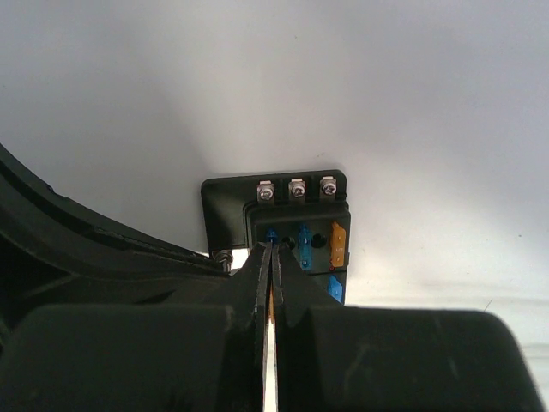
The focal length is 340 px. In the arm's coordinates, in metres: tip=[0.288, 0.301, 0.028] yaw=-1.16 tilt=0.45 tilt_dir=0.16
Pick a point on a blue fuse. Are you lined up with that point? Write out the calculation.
Blue fuse: at (305, 257)
Where the gripper would land: (262, 239)
Offset right in the picture ≈ 0.019 m
Offset up in the picture ≈ -0.009 m
Picture right, in the arm's axes = (cos(yaw), sin(yaw)) = (cos(-1.16), sin(-1.16)) = (0.399, -0.917)
Picture up, in the arm's axes = (-sin(yaw), cos(yaw)) = (0.917, 0.399)
Move = offset right × picture right + offset up × picture up = 0.019 × (0.399, -0.917) + (-0.009) × (0.917, 0.399) = (-0.001, -0.021) m
Goal = tip + move = (0.288, 0.301) + (-0.001, -0.021) = (0.287, 0.280) m
Distance to move = √((-0.001)² + (-0.021)²) = 0.021 m
Lined up (within 0.02 m)? 0.021 ≥ 0.02, so no
